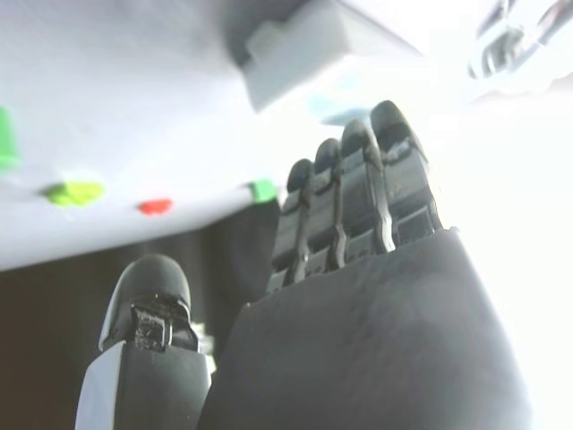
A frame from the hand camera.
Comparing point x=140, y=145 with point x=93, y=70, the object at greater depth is point x=140, y=145.
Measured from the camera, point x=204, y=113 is 214 millimetres away.
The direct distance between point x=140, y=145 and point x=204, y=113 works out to 59 millimetres.
